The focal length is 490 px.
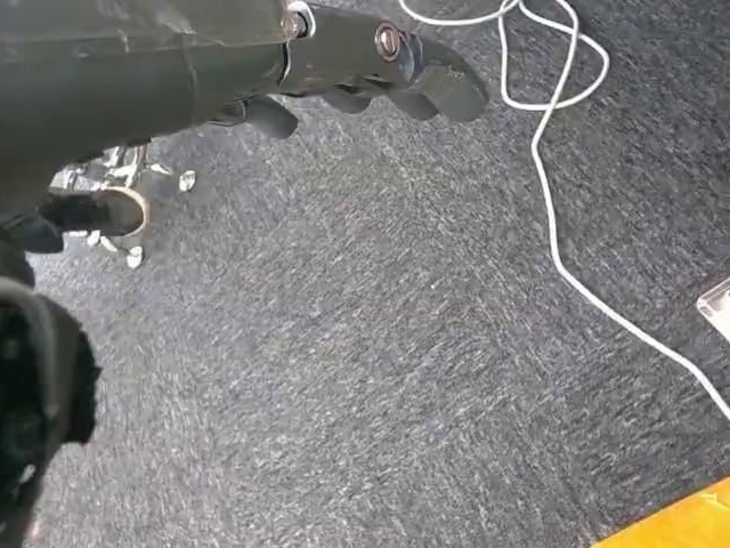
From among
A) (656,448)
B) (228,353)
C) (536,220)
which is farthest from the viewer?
(228,353)

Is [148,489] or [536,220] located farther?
[148,489]

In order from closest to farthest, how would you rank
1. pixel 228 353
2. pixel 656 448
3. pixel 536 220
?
pixel 656 448, pixel 536 220, pixel 228 353

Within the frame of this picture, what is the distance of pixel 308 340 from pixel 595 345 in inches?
16.19

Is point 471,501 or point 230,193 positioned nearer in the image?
point 471,501

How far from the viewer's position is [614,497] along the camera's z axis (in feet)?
1.621

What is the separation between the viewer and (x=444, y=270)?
672 mm

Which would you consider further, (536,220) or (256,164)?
(256,164)

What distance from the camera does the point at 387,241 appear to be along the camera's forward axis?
736mm

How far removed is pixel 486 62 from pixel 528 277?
1.149ft

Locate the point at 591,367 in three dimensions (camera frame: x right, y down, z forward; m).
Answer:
(0.252, 0.104, 0.539)

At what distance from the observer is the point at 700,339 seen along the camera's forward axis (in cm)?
49.2

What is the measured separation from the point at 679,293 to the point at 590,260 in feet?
0.321

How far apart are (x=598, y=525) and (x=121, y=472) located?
0.824m

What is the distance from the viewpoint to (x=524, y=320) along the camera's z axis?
59.5cm

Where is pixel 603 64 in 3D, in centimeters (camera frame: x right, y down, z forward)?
(31.3, -27.5, 63.3)

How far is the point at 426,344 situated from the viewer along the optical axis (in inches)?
25.80

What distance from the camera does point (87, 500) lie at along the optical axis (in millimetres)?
948

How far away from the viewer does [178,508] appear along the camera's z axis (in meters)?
0.818

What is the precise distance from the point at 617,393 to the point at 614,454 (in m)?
0.064

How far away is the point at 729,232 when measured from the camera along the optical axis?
0.507 metres

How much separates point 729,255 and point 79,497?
1149mm

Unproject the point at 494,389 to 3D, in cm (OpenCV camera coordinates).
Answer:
(15.7, 14.1, 59.0)
